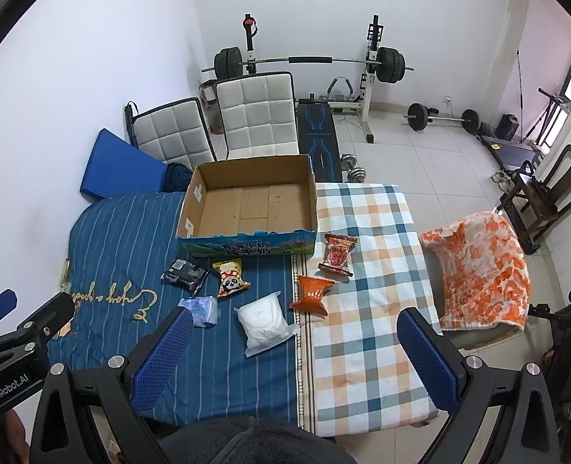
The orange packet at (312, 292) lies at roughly 55 cm from the camera.
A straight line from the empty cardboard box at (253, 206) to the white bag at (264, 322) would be 36 cm long.
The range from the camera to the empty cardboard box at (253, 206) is 74 cm.
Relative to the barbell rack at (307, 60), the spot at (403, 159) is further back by 28 cm.
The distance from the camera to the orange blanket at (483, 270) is 56 cm.
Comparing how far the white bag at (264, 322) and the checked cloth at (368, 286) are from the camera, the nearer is the white bag.
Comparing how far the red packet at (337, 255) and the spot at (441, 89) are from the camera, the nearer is the red packet at (337, 255).
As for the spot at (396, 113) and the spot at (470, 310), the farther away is the spot at (396, 113).
